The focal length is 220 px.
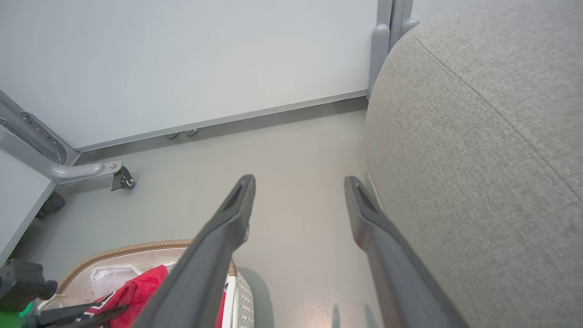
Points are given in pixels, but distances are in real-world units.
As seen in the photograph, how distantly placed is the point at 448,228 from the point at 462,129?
0.08 m

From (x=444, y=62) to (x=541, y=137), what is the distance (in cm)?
10.9

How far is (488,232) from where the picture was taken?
0.463ft

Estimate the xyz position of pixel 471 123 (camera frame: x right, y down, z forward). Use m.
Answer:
(0.136, -0.030, 0.166)

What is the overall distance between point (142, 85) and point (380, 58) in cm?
59.3

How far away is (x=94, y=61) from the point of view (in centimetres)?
50.1

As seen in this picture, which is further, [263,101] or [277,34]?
[263,101]

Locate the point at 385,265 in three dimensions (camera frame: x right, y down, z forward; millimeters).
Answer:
(28, 31, 67)

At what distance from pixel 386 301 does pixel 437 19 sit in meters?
0.31

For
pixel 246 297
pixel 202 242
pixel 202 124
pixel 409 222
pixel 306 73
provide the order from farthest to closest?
pixel 202 124 → pixel 306 73 → pixel 246 297 → pixel 409 222 → pixel 202 242

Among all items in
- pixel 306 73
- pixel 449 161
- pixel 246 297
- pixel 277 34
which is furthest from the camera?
pixel 306 73

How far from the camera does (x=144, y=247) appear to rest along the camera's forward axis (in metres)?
0.34

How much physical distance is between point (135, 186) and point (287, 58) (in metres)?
0.56

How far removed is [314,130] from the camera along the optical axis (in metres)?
0.65

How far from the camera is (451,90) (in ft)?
0.62

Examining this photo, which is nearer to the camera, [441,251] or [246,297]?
[441,251]

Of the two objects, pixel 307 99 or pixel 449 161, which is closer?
pixel 449 161

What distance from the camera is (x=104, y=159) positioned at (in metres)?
0.75

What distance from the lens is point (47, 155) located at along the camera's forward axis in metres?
0.62

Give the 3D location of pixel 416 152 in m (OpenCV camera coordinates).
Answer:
(0.121, -0.010, 0.214)

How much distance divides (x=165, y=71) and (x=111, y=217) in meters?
0.41

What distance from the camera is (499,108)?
0.501 feet

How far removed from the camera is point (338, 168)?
0.55 meters
